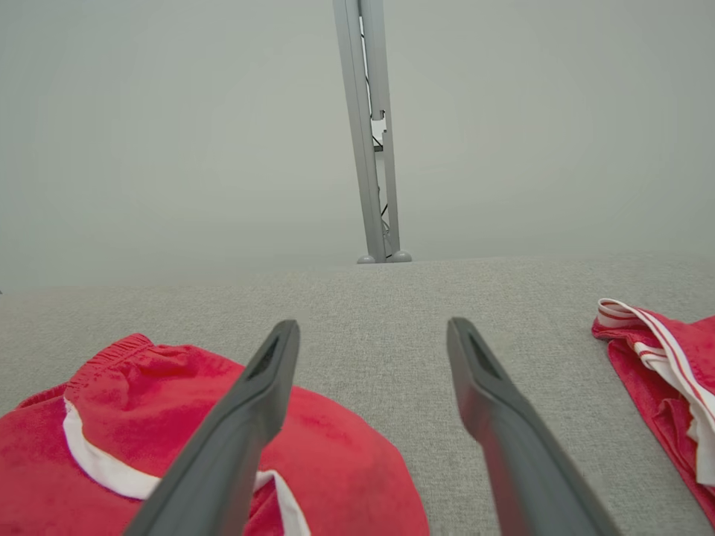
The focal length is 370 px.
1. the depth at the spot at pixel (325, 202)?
It's about 718 millimeters away.
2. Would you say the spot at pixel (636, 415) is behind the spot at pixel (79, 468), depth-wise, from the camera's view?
yes
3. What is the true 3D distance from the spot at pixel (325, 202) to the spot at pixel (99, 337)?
I get 449 millimeters.
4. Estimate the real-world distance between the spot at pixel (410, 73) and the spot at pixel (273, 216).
Somewhere around 353 millimeters.
